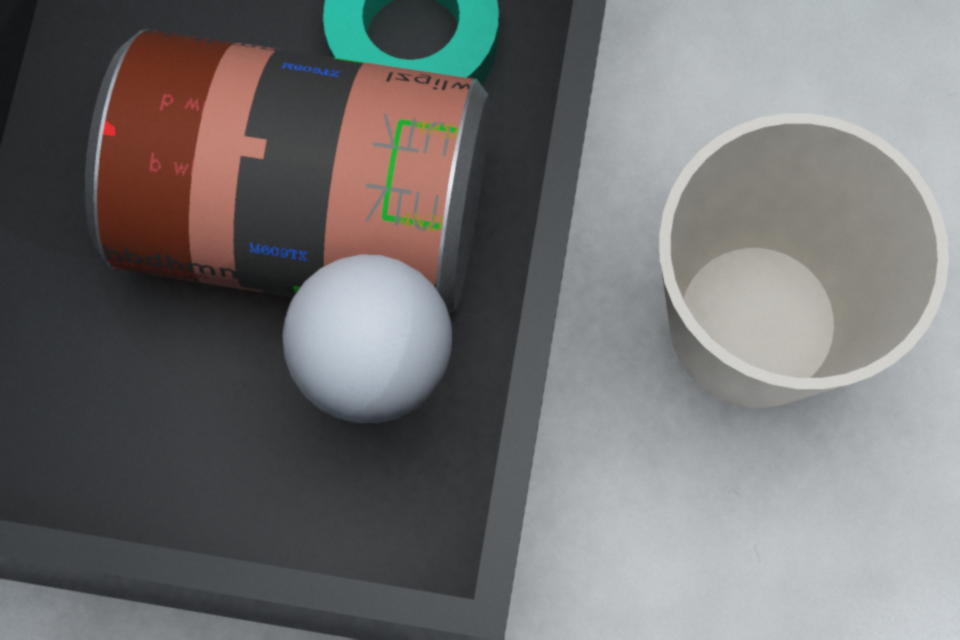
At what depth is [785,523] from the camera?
1.652 ft

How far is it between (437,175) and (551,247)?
0.06 meters

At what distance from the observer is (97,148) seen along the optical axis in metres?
0.46

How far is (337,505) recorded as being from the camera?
0.50 metres

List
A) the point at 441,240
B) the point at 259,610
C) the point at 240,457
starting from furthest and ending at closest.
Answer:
the point at 240,457, the point at 441,240, the point at 259,610

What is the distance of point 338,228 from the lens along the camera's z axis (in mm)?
457

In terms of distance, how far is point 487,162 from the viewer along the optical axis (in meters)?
0.53

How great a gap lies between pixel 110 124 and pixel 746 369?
0.19 m

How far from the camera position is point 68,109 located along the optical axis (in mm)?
537

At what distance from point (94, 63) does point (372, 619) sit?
248 mm

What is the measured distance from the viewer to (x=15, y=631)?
49.7cm

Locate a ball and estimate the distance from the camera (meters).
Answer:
[367,339], 0.426 meters

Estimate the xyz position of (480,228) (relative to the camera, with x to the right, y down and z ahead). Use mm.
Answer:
(0, -30, 526)

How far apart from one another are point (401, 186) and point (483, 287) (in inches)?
3.02

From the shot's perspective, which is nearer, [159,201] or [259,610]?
[259,610]

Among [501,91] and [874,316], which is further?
[501,91]

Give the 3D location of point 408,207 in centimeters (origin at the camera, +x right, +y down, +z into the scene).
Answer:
(-2.0, -3.2, 45.3)

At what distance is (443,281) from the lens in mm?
464
